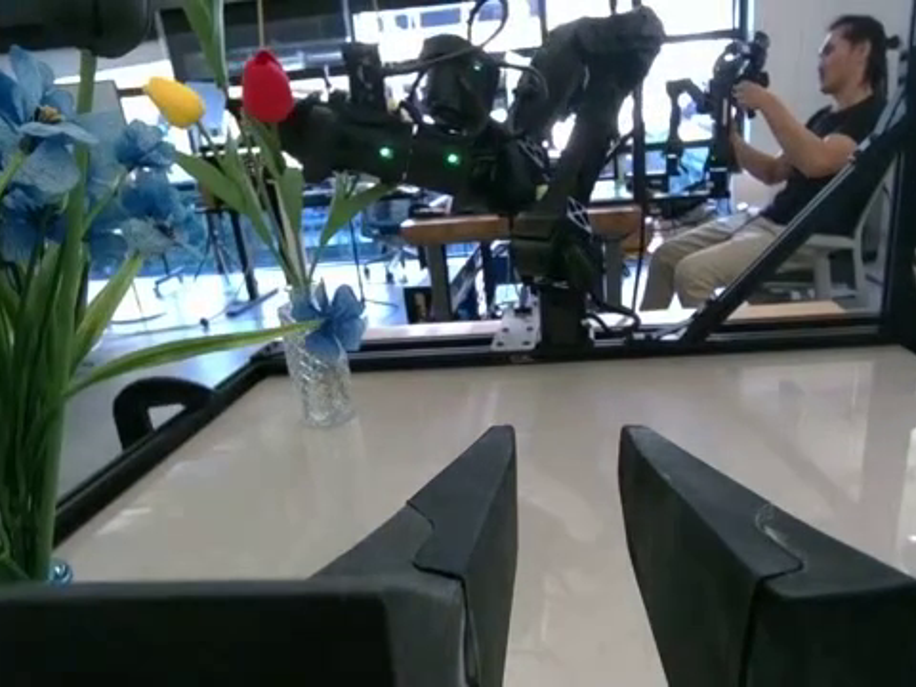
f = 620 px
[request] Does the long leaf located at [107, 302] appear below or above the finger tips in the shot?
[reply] above
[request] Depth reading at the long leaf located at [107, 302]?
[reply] 24.2 centimeters
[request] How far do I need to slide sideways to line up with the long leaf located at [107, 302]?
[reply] 17.0 centimeters left
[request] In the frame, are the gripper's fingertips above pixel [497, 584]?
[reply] yes
